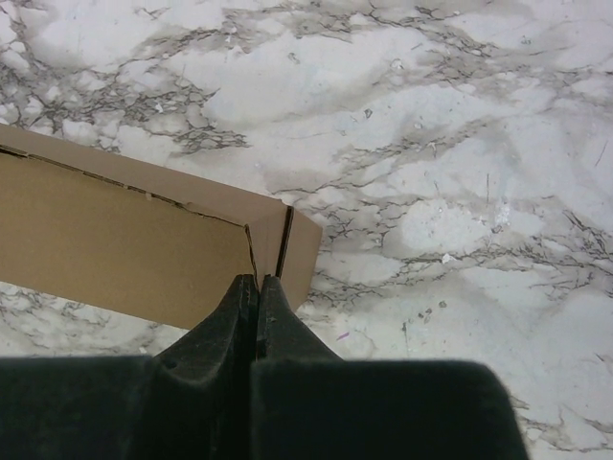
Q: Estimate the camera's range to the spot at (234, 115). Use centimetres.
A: 36.0 cm.
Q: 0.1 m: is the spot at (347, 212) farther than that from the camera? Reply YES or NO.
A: YES.
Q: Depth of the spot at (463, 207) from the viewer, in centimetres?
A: 34.0 cm.
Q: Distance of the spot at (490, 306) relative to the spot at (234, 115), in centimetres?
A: 26.4 cm.
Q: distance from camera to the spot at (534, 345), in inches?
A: 13.2 in.
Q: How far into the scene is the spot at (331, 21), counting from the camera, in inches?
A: 13.8 in.
